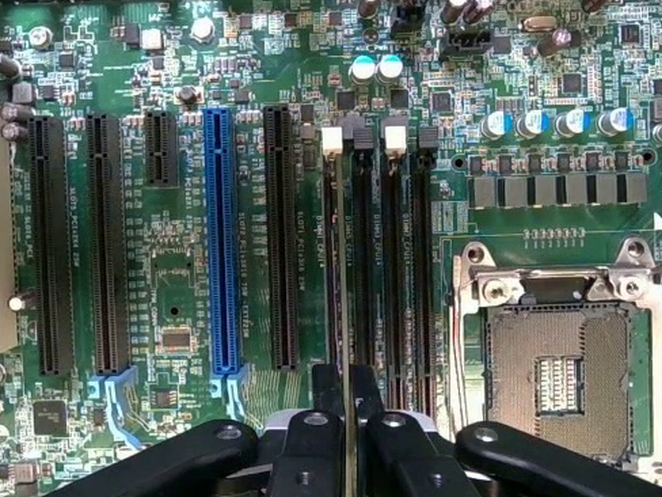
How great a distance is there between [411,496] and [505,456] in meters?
0.03

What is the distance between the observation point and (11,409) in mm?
189

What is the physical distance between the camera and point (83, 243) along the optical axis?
187 millimetres

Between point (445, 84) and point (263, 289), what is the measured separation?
0.318 feet

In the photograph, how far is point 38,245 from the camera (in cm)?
18.0

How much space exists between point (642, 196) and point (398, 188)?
8.4 cm

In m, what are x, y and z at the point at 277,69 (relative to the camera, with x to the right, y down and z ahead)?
(-0.019, -0.063, 0.186)

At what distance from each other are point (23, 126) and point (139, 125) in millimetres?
40

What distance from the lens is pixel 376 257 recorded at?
7.42 inches

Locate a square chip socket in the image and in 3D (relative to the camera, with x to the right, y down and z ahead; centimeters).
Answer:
(560, 374), at (8.1, 4.4, 19.3)

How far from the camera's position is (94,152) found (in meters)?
0.18

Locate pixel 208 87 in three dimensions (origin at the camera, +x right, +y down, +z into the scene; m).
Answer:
(-0.044, -0.057, 0.186)

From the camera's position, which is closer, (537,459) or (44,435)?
(537,459)

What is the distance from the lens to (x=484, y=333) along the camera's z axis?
0.19 metres

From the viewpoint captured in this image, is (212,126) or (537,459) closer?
(537,459)

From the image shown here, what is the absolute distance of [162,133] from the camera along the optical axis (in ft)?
0.58

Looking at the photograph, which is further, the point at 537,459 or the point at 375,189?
the point at 375,189

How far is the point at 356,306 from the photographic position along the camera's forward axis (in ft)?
0.62
